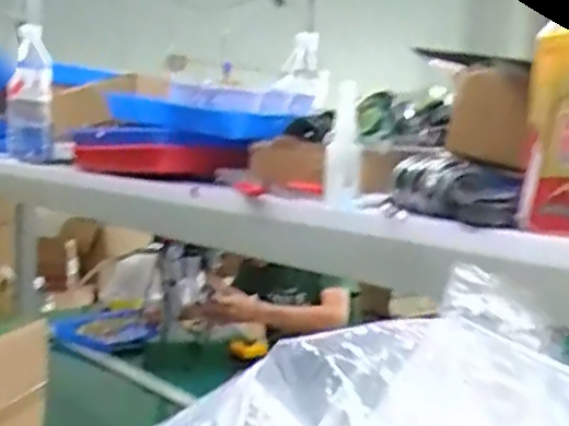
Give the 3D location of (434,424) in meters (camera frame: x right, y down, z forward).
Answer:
(0.043, 0.060, 0.213)

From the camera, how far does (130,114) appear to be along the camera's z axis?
0.926 metres

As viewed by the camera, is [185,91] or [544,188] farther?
[185,91]

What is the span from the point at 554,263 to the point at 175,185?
59.7 centimetres

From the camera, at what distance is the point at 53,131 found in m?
1.200

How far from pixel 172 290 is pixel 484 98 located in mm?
1375

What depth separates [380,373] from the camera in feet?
0.717

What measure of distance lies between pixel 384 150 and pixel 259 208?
13.2cm

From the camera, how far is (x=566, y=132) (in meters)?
0.506

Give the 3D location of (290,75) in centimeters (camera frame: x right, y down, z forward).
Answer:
(1.0, -22.4, 122.2)

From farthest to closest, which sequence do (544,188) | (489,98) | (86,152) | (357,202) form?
(86,152) > (357,202) > (489,98) > (544,188)

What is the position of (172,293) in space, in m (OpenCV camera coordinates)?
(-0.282, 0.202, 1.872)

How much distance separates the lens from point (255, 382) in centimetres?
23.7

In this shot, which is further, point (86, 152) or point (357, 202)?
point (86, 152)

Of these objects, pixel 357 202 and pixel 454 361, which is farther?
pixel 357 202

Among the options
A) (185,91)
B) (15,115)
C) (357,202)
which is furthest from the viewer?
(15,115)

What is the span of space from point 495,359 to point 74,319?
6.027 feet

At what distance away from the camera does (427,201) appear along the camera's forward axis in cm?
59.4

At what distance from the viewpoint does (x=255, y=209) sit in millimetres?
735

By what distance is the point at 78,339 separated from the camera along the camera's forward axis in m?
1.905

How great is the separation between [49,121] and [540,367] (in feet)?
3.617

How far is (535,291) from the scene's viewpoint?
0.771m

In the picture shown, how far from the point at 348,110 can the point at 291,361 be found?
48.2 cm
